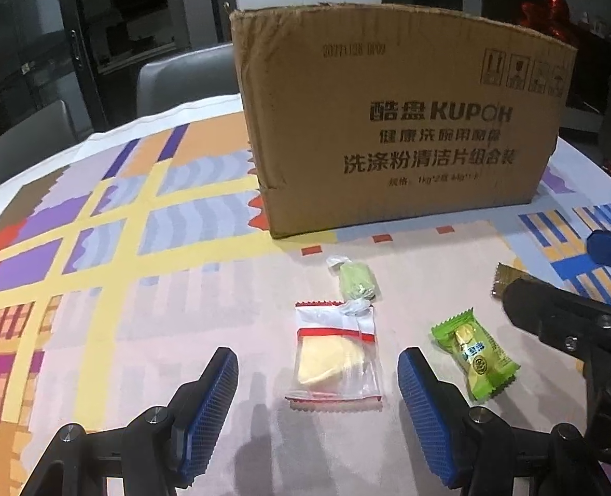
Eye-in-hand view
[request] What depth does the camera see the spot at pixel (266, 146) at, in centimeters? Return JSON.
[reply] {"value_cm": 17.2}
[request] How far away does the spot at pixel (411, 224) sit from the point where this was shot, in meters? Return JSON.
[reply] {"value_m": 0.225}
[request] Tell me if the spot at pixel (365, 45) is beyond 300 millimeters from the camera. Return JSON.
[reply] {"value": false}
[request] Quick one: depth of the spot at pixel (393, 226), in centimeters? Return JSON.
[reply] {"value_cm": 22.5}
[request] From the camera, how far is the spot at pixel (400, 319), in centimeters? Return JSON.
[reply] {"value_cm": 16.7}
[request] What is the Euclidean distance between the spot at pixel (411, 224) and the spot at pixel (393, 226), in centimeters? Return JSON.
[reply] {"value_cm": 1.4}
